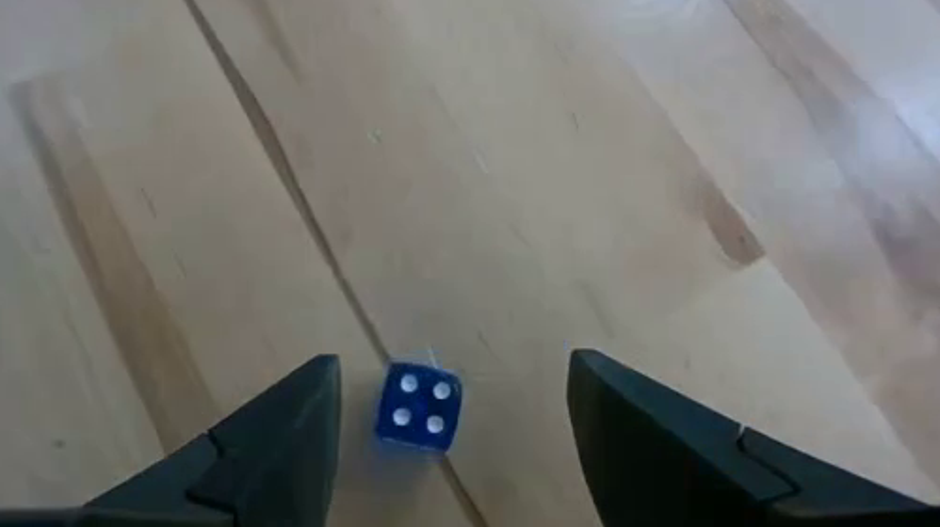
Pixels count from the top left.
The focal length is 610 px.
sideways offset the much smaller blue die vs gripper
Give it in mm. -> 8 millimetres to the left
